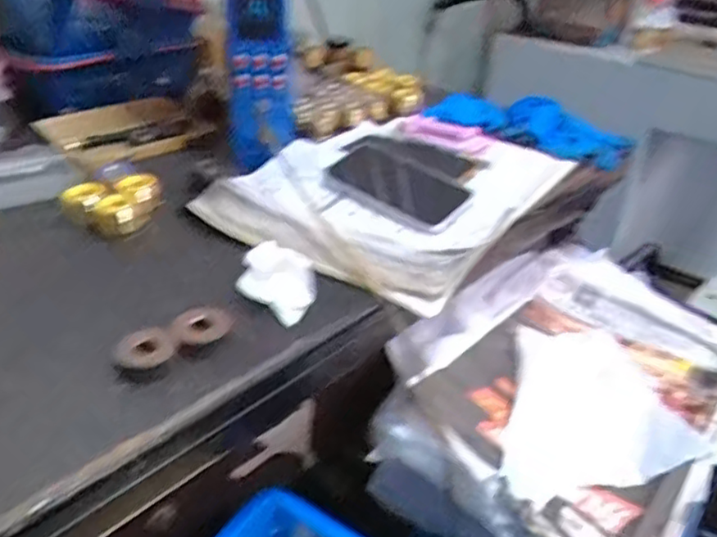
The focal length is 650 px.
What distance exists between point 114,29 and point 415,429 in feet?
1.98

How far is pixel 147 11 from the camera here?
82.2 cm

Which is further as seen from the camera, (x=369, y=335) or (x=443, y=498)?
(x=443, y=498)

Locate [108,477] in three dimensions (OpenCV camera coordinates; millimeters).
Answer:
(-147, 123, 384)

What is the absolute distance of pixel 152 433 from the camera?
0.41 meters

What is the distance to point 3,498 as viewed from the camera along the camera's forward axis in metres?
0.36

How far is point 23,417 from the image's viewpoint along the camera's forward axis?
40.2cm

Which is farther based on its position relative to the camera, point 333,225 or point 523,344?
point 523,344

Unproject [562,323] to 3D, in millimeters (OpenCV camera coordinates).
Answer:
(245, 66, 783)

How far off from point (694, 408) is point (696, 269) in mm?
1194

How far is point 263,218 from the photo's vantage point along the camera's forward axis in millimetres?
600

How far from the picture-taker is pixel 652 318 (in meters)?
0.78

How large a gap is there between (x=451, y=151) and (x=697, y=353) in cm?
35.8

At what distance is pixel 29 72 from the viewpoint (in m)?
0.81

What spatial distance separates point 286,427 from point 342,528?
11.0 cm

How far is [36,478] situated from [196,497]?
9.54 inches

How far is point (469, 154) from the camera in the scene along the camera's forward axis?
725 millimetres

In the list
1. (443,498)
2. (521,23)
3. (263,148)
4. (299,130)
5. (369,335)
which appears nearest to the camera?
(369,335)

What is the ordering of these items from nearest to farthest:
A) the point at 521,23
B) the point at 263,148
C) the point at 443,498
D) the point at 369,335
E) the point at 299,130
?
the point at 369,335 < the point at 443,498 < the point at 263,148 < the point at 299,130 < the point at 521,23

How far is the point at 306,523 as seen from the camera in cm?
57.4

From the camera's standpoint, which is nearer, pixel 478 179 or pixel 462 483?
pixel 462 483

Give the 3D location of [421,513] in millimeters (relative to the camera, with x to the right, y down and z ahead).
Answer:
(61, 238, 633)

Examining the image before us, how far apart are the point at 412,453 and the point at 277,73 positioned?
411mm
